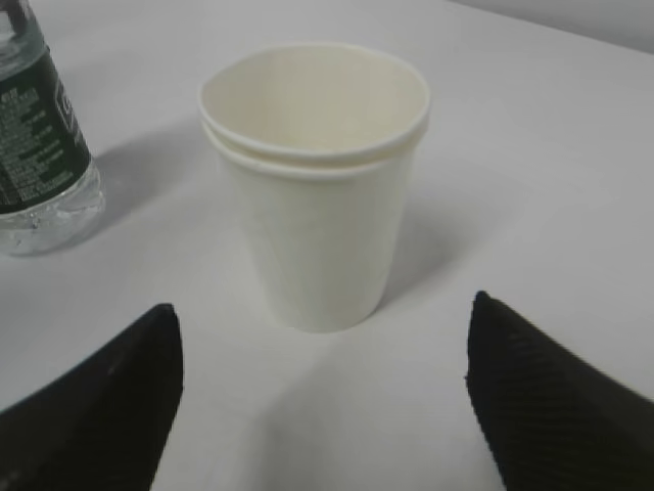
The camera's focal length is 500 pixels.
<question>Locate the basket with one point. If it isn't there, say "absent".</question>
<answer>absent</answer>
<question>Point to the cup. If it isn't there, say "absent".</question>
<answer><322, 204></answer>
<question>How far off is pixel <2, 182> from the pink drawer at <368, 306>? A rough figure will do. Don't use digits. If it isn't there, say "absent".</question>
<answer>absent</answer>
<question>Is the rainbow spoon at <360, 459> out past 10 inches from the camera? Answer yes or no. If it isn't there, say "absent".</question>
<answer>absent</answer>
